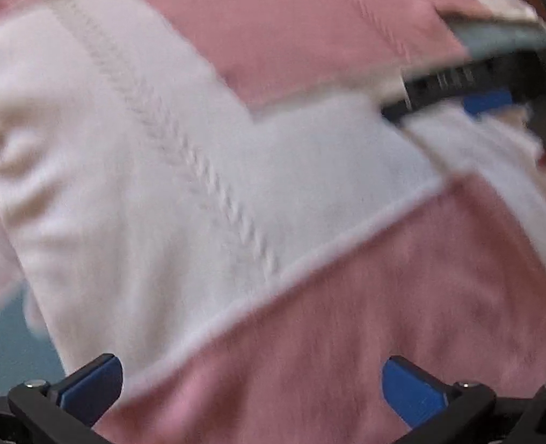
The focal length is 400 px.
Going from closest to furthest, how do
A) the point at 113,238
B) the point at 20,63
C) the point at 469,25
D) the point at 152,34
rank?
the point at 113,238 → the point at 20,63 → the point at 152,34 → the point at 469,25

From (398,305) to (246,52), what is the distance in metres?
0.197

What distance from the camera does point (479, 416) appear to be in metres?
0.074

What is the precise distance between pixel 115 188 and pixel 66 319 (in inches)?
2.82

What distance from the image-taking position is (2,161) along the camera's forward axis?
0.182m

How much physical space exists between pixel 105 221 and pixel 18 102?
4.24 inches

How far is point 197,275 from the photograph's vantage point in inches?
7.22

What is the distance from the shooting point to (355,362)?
0.597 feet

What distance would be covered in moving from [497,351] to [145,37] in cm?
31.4

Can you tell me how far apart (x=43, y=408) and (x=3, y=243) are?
0.129 m

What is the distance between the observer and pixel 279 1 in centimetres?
31.4

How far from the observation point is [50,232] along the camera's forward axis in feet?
0.569

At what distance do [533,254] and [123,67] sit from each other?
31.9 cm

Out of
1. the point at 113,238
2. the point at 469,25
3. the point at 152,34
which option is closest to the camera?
the point at 113,238

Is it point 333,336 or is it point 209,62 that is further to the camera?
point 209,62

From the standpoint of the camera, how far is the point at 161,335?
16.6 cm

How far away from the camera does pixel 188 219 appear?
7.71 inches

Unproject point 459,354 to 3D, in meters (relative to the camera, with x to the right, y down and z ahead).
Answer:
(0.107, 0.072, 0.199)

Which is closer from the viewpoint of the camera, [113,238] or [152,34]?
[113,238]

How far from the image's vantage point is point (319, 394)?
6.72 inches

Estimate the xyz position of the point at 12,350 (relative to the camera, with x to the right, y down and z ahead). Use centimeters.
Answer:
(-11.9, 5.6, 14.6)

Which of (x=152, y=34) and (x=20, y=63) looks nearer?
(x=20, y=63)

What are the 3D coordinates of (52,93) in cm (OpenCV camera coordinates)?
(-13.6, -8.3, 21.2)
